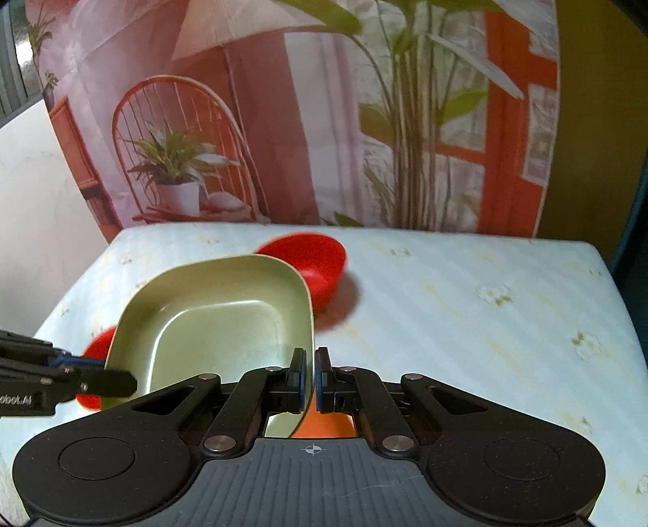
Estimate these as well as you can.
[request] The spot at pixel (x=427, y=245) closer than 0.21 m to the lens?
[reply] No.
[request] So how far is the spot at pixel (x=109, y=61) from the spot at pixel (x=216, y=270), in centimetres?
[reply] 65.1 cm.
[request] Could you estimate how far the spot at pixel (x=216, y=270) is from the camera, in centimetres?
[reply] 19.7 cm.
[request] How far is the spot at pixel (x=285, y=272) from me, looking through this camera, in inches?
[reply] 7.4 in.
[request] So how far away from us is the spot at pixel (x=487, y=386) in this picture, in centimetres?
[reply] 23.5 cm.
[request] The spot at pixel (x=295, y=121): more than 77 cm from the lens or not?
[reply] No.
